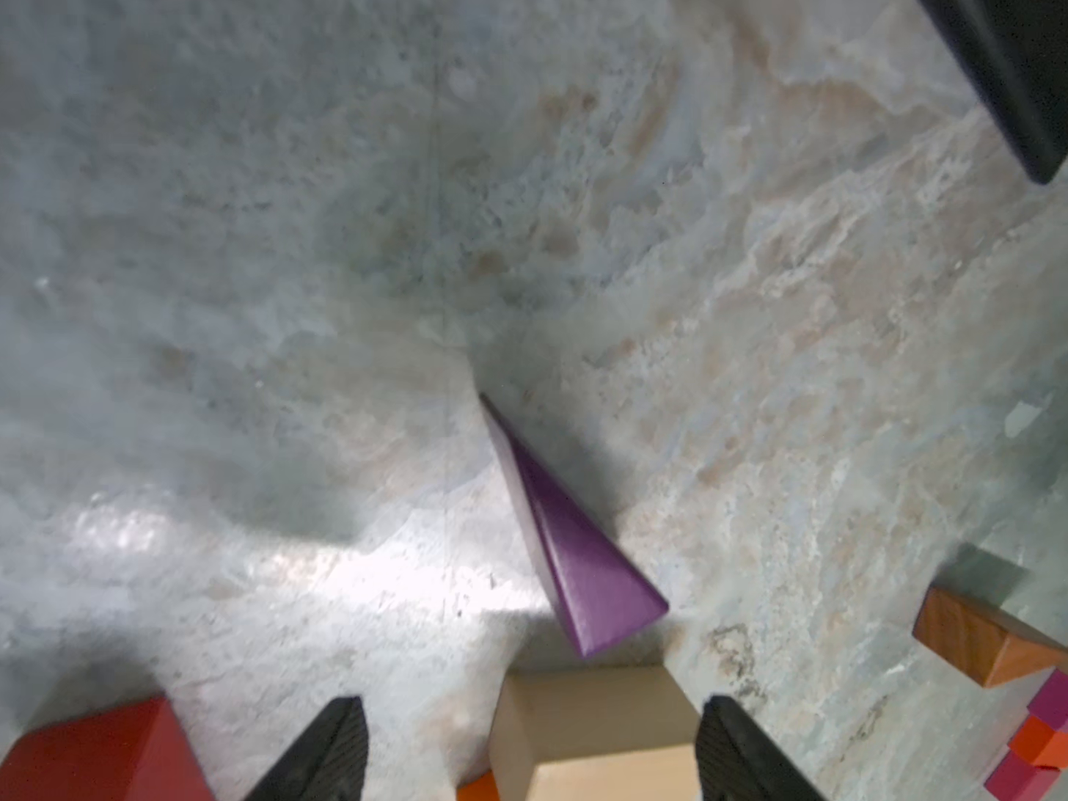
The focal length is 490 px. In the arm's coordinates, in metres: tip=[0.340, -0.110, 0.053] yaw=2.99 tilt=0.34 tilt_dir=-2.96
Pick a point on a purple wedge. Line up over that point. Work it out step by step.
Purple wedge: at (583, 577)
Going straight down, the gripper lands at: (477, 582)
Gap right in the picture ≈ 0.018 m
Gap up in the picture ≈ 0.017 m
Picture right, in the arm's axes = (cos(yaw), sin(yaw)) = (cos(2.99), sin(2.99)) = (-0.989, 0.151)
Picture up, in the arm's axes = (-sin(yaw), cos(yaw)) = (-0.151, -0.989)
Move = gap right * picture right + gap up * picture up = 0.018 * (-0.989, 0.151) + 0.017 * (-0.151, -0.989) = (-0.020, -0.014) m
Goal = tip + move = (0.340, -0.110) + (-0.020, -0.014) = (0.320, -0.124) m
Length of the move = sqrt((-0.020)^2 + (-0.014)^2) = 0.024 m
Lined up before moving (within 0.02 m)? 0.024 >= 0.02, so no
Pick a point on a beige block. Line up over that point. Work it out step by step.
Beige block: at (595, 753)
Going straight down, the gripper lands at: (477, 582)
Gap right in the picture ≈ 0.024 m
Gap up in the picture ≈ -0.038 m
Picture right, in the arm's axes = (cos(yaw), sin(yaw)) = (cos(2.99), sin(2.99)) = (-0.989, 0.151)
Picture up, in the arm's axes = (-sin(yaw), cos(yaw)) = (-0.151, -0.989)
Move = gap right * picture right + gap up * picture up = 0.024 * (-0.989, 0.151) + (-0.038) * (-0.151, -0.989) = (-0.018, 0.041) m
Goal = tip + move = (0.340, -0.110) + (-0.018, 0.041) = (0.322, -0.069) m
Length of the move = sqrt((-0.018)^2 + 0.041^2) = 0.045 m
Lined up before moving (within 0.02 m)? 0.045 >= 0.02, so no
